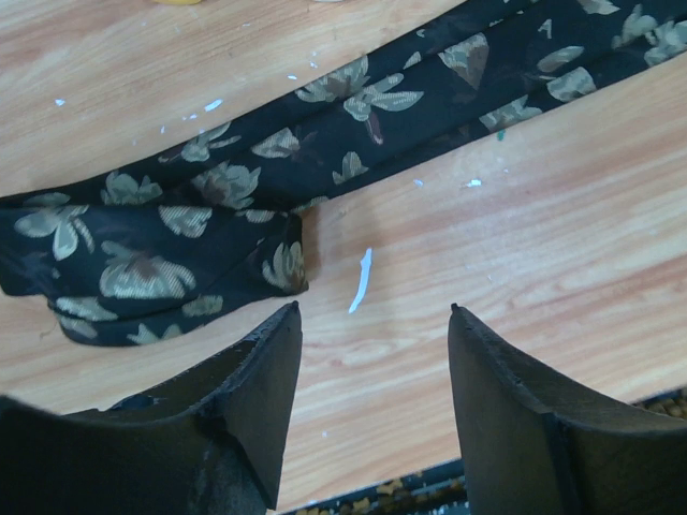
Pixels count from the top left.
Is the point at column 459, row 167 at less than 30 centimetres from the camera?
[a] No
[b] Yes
b
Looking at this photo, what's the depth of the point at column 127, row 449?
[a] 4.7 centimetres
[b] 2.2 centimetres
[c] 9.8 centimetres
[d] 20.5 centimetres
a
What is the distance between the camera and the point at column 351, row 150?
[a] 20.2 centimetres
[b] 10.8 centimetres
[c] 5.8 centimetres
a
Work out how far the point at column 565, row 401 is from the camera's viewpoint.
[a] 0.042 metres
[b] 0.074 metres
b
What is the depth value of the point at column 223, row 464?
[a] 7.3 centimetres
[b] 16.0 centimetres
a
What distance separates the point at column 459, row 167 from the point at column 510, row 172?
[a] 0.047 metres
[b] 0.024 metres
b
